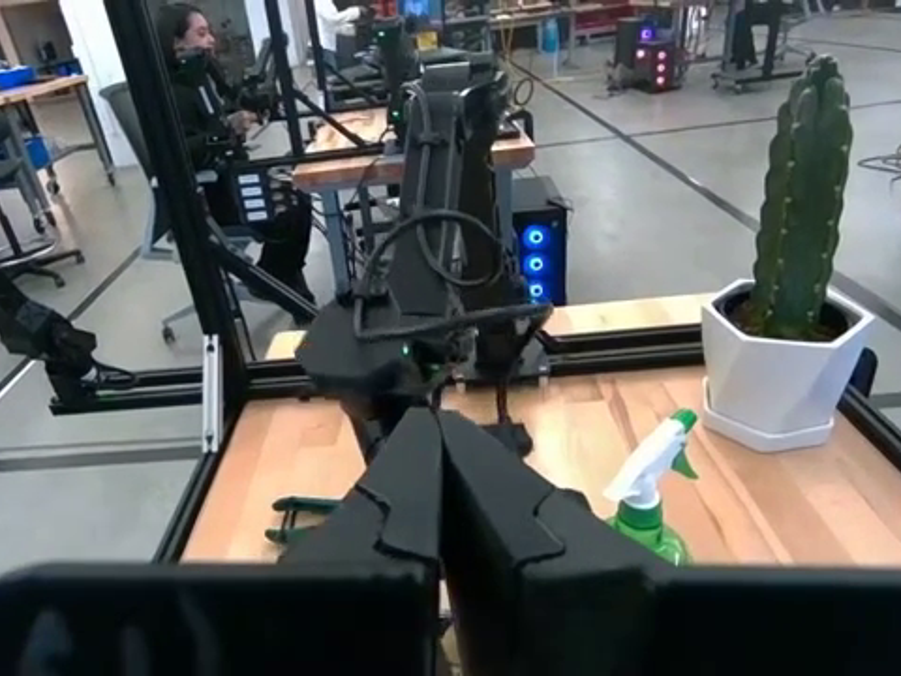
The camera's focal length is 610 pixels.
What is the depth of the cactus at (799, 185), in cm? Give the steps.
Actual size ≈ 24.9 cm
Edge pixels: (783, 339), (812, 62)
Size in the image = √((812 − 783)² + (339 − 62)²) = 279 px
Distance from the camera = focal length × actual size / size in the image = 610 × 24.9 / 279 = 54.4 cm
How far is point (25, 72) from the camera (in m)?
4.81
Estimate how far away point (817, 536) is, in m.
0.53
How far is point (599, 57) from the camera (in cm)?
649.0
